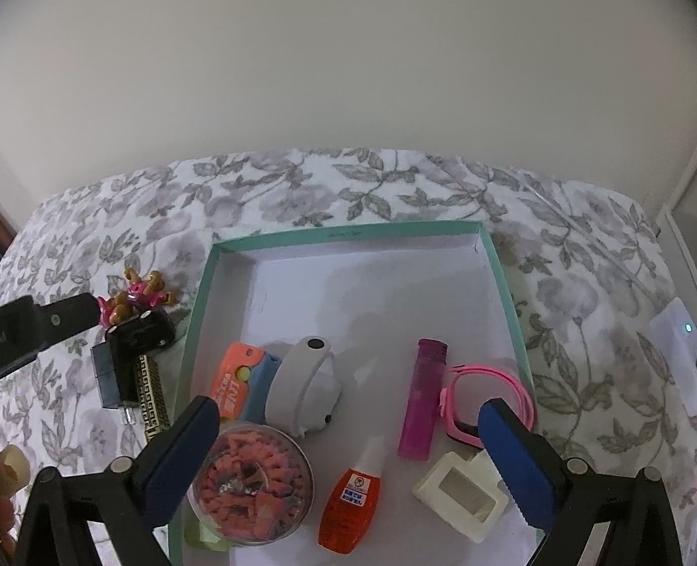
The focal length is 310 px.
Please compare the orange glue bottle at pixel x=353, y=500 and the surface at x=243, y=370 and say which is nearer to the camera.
Of the orange glue bottle at pixel x=353, y=500 and the surface at x=243, y=370, the camera is closer to the orange glue bottle at pixel x=353, y=500.
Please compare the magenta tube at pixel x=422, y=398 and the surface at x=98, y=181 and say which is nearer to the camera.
Of the magenta tube at pixel x=422, y=398 and the surface at x=98, y=181, the camera is closer to the magenta tube at pixel x=422, y=398.
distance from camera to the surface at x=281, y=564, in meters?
From the viewpoint of this photo, the surface at x=281, y=564 is 0.132 meters away.
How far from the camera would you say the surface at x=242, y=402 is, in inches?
The surface at x=242, y=402 sits 7.0 inches from the camera.
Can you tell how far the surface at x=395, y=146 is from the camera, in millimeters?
From where the picture was taken, the surface at x=395, y=146 is about 363 millimeters away.
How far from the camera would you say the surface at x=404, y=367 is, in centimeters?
The surface at x=404, y=367 appears at a camera distance of 20.4 centimeters.
